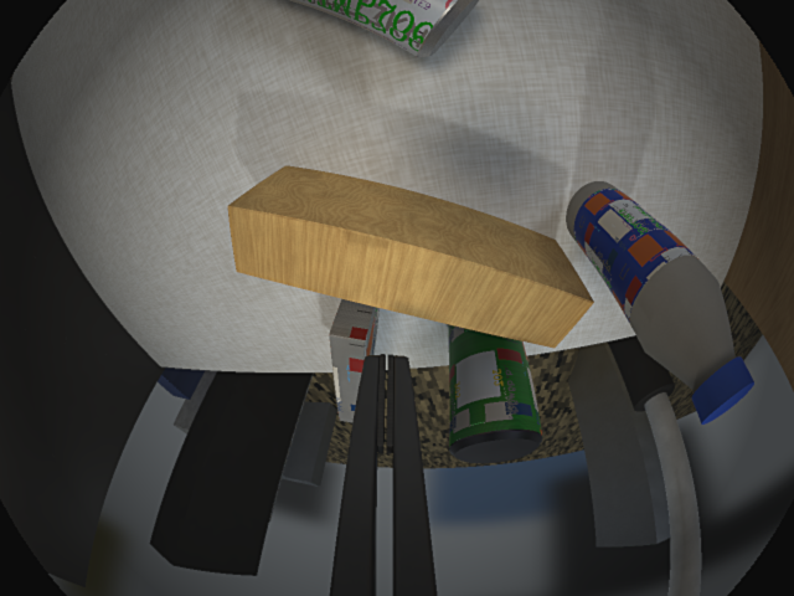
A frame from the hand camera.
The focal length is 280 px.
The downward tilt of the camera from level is 48 deg.
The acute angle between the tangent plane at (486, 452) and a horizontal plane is 0 deg.
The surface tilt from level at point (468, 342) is 90 deg.
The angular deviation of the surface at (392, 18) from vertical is 46 deg.
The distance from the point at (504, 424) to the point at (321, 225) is 0.15 meters.
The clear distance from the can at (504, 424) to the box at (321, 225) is 0.03 meters.
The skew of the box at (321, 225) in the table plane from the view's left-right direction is 13 deg.
